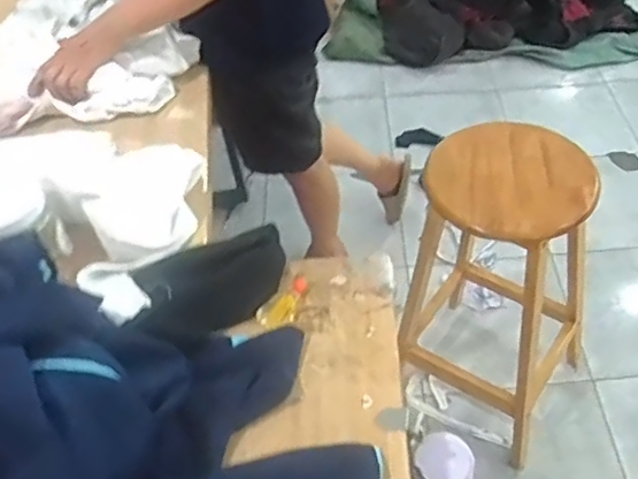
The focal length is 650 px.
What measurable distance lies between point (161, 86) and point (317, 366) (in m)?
0.600

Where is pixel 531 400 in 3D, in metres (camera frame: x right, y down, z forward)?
(0.412, 0.312, 1.223)

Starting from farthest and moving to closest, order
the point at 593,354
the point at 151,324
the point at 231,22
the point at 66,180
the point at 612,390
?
the point at 593,354 → the point at 612,390 → the point at 231,22 → the point at 66,180 → the point at 151,324

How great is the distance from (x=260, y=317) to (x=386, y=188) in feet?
3.519

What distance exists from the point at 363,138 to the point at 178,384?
156.0 cm

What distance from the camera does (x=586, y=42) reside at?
2263 mm

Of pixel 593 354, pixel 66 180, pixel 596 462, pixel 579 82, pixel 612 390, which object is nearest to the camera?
pixel 66 180

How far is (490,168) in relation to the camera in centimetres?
104.9

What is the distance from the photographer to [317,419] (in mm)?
613

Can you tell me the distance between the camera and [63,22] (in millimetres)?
1140

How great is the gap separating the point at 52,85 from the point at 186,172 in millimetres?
293

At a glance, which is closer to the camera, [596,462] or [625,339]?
[596,462]

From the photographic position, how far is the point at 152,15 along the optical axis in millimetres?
1002

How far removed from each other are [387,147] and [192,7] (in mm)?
1155

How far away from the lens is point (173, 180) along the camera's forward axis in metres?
0.887

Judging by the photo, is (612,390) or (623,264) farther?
(623,264)

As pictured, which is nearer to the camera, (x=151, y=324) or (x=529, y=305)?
(x=151, y=324)

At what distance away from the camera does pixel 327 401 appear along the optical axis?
62.7 cm

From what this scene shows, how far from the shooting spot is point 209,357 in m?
0.650

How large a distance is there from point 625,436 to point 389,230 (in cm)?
80.9

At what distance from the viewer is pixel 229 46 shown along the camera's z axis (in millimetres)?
1078

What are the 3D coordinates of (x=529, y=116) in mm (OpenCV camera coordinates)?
(743, -433, 2244)

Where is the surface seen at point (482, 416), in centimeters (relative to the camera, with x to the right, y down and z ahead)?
(36.2, 39.2, 141.1)
